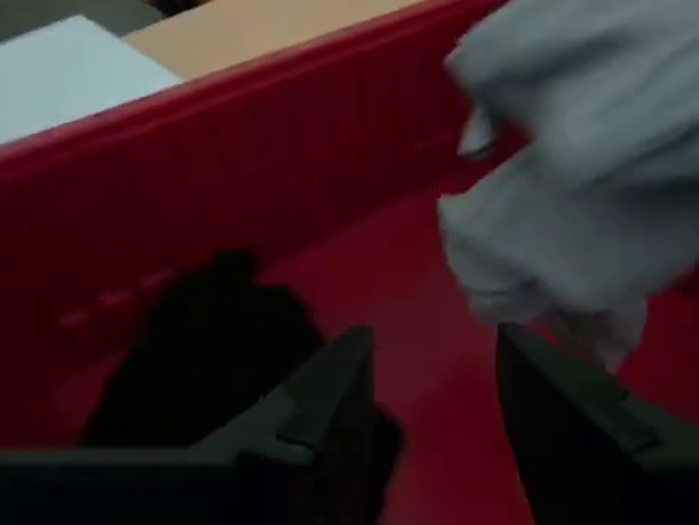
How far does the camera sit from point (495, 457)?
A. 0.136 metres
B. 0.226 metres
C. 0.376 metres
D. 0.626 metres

C.

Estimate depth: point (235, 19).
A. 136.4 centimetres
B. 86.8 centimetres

B.

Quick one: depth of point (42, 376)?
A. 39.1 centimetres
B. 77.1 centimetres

A.

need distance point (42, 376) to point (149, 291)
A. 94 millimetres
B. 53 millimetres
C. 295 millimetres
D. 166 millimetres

A.

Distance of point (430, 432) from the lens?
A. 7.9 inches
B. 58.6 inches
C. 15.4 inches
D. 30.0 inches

C.

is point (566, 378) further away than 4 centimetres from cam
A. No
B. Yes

B.

